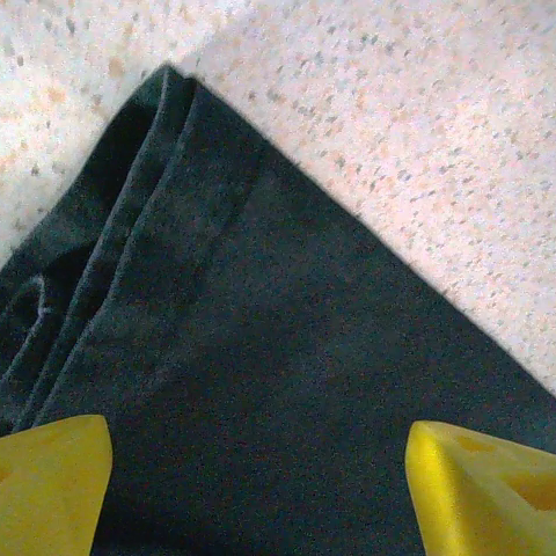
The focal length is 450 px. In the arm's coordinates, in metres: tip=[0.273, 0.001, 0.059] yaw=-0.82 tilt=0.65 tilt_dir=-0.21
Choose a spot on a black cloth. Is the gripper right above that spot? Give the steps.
Black cloth: at (196, 300)
Spot straight below the gripper: (168, 374)
Gap right in the picture ≈ 0.010 m
Gap up in the picture ≈ 0.022 m
Picture right, in the arm's axes = (cos(yaw), sin(yaw)) = (cos(-0.82), sin(-0.82)) = (0.682, -0.731)
Picture up, in the arm's axes = (-sin(yaw), cos(yaw)) = (0.731, 0.682)
Move = gap right × picture right + gap up × picture up = 0.010 × (0.682, -0.731) + 0.022 × (0.731, 0.682) = (0.023, 0.008) m
Goal = tip + move = (0.273, 0.001) + (0.023, 0.008) = (0.296, 0.009) m
Distance to move = √(0.023² + 0.008²) = 0.024 m
Lined up (within 0.02 m)? 0.024 ≥ 0.02, so no
